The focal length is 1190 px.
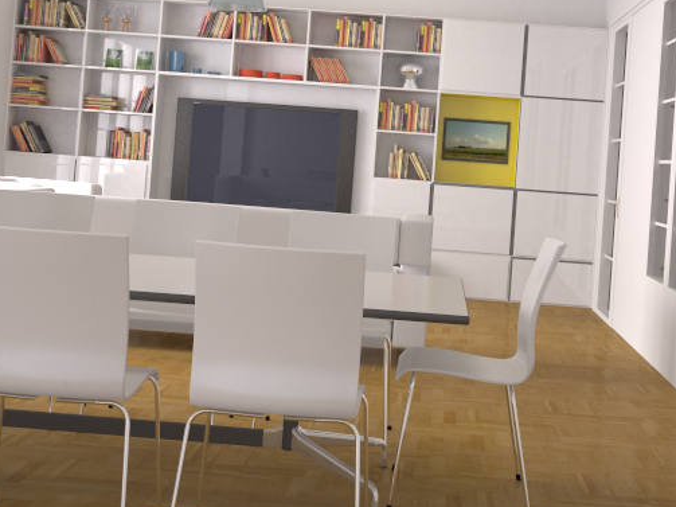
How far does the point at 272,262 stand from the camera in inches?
129

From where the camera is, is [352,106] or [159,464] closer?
[159,464]

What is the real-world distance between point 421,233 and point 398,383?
0.90 m

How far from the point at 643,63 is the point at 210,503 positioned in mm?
5599

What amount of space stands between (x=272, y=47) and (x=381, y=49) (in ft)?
3.47

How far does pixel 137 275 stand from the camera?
13.9 ft

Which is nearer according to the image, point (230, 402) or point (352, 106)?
point (230, 402)

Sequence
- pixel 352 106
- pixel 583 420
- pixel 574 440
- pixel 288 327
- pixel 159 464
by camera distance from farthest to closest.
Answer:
pixel 352 106
pixel 583 420
pixel 574 440
pixel 159 464
pixel 288 327

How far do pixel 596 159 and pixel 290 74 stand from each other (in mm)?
2829

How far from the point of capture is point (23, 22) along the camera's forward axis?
10.8 meters

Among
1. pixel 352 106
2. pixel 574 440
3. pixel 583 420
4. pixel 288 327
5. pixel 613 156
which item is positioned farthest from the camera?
pixel 352 106

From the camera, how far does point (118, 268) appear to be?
3375 mm

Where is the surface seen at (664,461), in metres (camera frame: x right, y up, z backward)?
(1.38, -0.87, -5.06)

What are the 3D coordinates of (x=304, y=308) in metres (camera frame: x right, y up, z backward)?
(-0.09, -0.15, -3.34)

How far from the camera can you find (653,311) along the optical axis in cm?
761

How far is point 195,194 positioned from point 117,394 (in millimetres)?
7609

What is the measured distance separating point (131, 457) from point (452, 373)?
52.1 inches

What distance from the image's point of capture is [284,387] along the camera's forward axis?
338 cm

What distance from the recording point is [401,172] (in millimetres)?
10641

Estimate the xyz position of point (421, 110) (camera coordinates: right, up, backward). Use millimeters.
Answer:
(746, 1274, -10586)

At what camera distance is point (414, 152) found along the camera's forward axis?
418 inches

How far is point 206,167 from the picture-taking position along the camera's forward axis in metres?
11.0

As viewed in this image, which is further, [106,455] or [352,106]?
[352,106]
